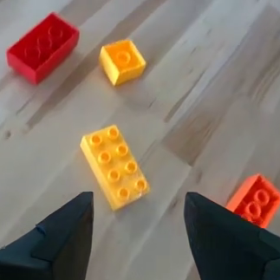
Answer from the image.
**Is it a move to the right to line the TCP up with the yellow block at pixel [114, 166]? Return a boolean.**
false

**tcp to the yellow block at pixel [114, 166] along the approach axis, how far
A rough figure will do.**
5 inches

